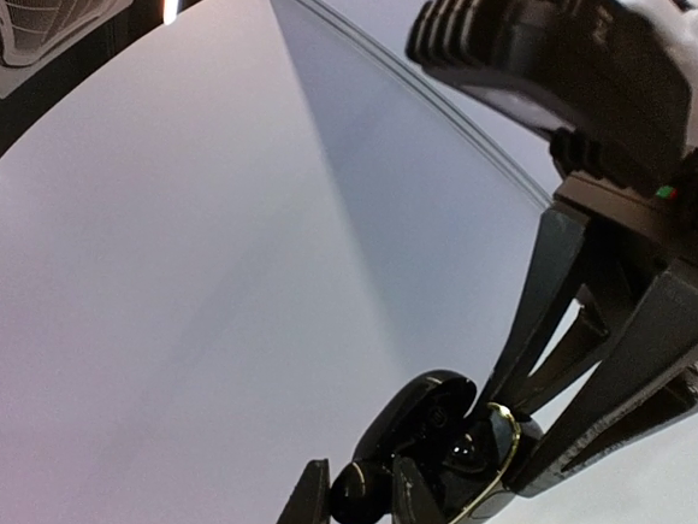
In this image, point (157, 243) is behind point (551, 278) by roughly forty-five centimetres.
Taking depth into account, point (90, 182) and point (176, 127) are seventeen centimetres apart.
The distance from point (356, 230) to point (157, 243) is thirty-three centimetres.
